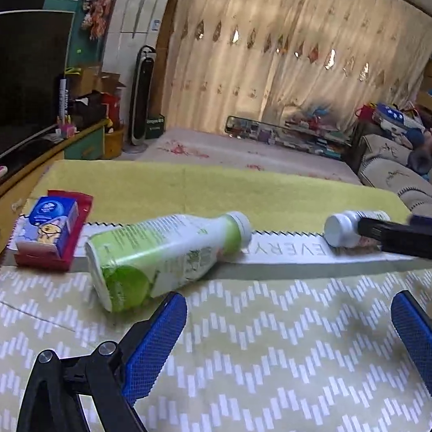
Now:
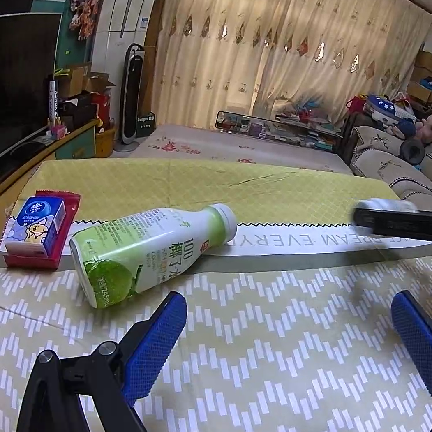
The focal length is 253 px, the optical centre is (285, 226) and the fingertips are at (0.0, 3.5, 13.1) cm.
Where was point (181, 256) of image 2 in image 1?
[197, 263]
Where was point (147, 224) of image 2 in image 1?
[165, 230]
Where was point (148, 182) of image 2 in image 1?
[163, 187]
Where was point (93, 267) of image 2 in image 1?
[110, 272]
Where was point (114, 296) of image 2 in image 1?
[130, 301]
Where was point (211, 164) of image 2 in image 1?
[224, 171]
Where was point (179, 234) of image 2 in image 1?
[196, 241]
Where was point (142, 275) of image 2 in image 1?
[158, 281]
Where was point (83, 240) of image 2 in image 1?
[100, 244]
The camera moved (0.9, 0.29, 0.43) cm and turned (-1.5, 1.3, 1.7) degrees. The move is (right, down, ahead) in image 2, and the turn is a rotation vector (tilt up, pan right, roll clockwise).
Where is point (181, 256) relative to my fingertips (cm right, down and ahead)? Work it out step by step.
Match in image 1: (197, 263)
Lens distortion: too large to triangulate
Estimated depth ≈ 18.8 cm
Right of the camera ≈ -8.3 cm
Down from the camera ≈ 2.4 cm
Offset = (right, down, depth) - fingertips = (-8.3, 2.4, 18.8) - (0.0, 3.5, 13.1) = (-8.3, -1.1, 5.7) cm
Between the fingers? no
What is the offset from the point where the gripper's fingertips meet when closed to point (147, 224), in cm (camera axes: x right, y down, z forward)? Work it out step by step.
Match in image 1: (165, 230)
Lens distortion: too large to triangulate
Estimated depth ≈ 17.1 cm
Right of the camera ≈ -10.5 cm
Down from the camera ≈ -0.1 cm
Offset = (right, down, depth) - fingertips = (-10.5, -0.1, 17.1) - (0.0, 3.5, 13.1) = (-10.5, -3.6, 4.0) cm
Between the fingers? no
